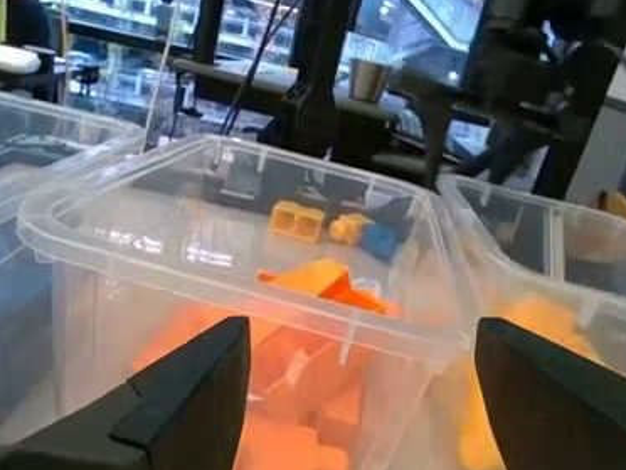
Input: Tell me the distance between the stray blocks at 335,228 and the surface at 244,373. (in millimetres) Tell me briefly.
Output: It comes to 339 millimeters.
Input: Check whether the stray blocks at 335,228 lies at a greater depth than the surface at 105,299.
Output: yep
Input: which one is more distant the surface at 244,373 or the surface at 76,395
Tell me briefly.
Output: It's the surface at 76,395.
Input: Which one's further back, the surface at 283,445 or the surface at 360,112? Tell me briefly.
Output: The surface at 360,112, I'd say.
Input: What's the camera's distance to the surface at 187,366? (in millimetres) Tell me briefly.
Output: Looks like 80 millimeters.
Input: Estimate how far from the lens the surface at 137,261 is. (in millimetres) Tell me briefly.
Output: It's roughly 195 millimeters from the lens.
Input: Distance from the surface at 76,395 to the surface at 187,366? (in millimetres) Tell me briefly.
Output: Best guess: 186 millimeters.
